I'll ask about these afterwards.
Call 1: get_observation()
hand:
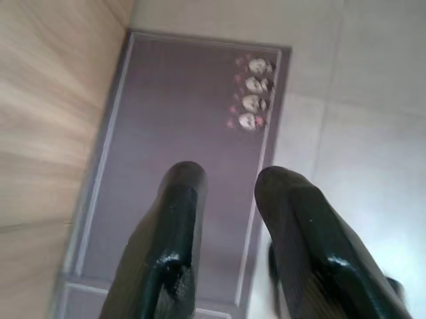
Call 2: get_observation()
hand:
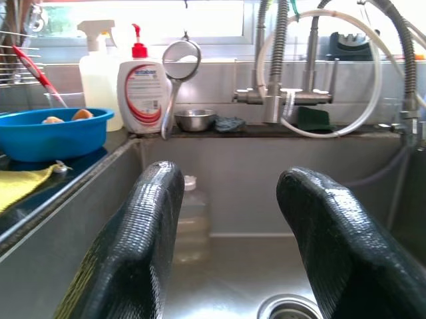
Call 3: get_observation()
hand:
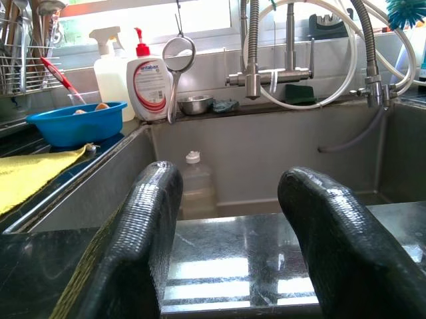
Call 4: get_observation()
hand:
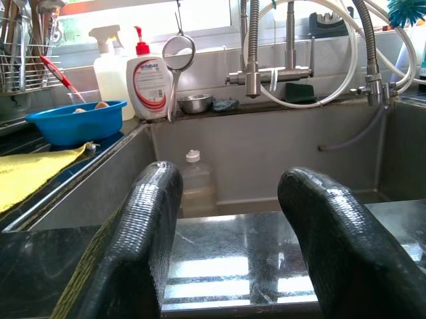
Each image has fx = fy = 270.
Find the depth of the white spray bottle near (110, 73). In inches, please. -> 22.2
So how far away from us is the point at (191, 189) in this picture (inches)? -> 21.9
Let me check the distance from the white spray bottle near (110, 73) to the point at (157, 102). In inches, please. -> 4.6
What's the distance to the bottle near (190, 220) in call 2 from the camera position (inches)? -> 18.6
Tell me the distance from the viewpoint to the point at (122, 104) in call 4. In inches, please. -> 18.1
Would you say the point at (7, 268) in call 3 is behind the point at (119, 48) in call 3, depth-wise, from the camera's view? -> no
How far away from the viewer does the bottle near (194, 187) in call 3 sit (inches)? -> 21.8
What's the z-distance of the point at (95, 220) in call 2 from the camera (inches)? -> 12.4
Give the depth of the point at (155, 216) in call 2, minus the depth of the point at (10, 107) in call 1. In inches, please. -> -14.3
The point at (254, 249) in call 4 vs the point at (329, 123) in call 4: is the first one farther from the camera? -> no
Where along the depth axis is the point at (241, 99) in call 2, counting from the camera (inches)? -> 19.1
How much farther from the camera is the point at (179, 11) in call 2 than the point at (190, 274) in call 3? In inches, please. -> 14.5
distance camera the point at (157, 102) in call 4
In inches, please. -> 22.2
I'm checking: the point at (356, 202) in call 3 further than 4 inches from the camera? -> no
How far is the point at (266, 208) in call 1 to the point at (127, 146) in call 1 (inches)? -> 26.3
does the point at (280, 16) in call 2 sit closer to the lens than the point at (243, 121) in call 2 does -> yes
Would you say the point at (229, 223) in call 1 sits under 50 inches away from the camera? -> yes
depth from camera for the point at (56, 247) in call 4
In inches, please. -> 7.0
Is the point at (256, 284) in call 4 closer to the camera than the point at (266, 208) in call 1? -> no
